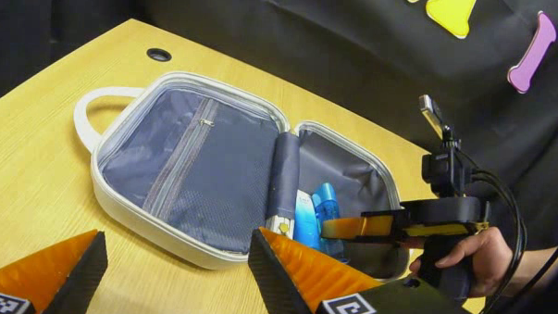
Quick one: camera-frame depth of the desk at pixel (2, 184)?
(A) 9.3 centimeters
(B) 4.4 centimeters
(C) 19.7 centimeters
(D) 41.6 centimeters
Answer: C
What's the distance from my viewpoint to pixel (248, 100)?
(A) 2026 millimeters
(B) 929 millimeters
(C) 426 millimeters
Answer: C
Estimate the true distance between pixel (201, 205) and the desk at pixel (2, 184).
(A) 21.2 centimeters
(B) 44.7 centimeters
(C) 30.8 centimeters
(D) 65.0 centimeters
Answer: A
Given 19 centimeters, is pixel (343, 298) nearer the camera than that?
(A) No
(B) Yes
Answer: B
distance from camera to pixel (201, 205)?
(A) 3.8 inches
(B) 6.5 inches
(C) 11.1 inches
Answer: C
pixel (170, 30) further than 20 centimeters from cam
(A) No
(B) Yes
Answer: B
